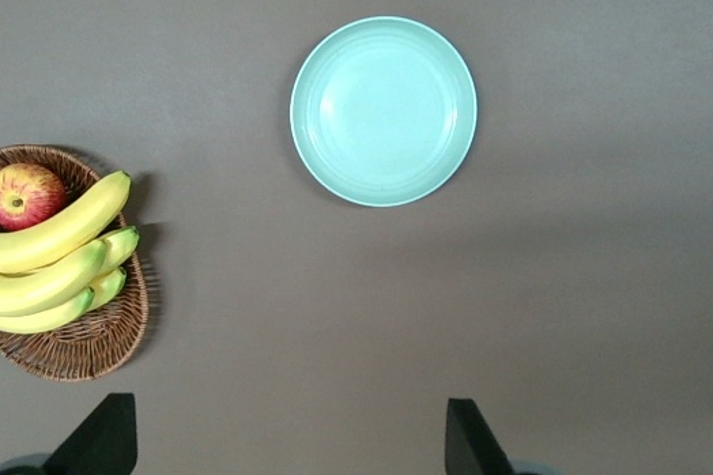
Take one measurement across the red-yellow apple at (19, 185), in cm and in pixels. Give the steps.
Actual span ≈ 6.5 cm
Opposite edges: (9, 165), (37, 222)
Span in the image = √((37 − 9)² + (222 − 165)²) = 64 px
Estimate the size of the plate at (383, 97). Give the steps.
Actual span ≈ 19.7 cm
Opposite edges: (383, 17), (383, 206)
Span in the image = 206 − 17 = 189 px
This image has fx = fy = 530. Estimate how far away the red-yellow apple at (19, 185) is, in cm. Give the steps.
Depth = focal length × actual span ÷ span in the image = 530 × 6.5 ÷ 64 = 53.8 cm
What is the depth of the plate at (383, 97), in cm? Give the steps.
Depth = focal length × actual span ÷ span in the image = 530 × 19.7 ÷ 189 = 55.2 cm
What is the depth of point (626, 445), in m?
0.657
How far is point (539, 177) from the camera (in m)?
0.595
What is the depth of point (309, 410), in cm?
65.3
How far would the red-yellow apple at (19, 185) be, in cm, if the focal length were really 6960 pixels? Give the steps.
Depth = focal length × actual span ÷ span in the image = 6960 × 6.5 ÷ 64 = 706.9 cm
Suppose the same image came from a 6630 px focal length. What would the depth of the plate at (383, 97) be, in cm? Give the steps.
Depth = focal length × actual span ÷ span in the image = 6630 × 19.7 ÷ 189 = 691.1 cm
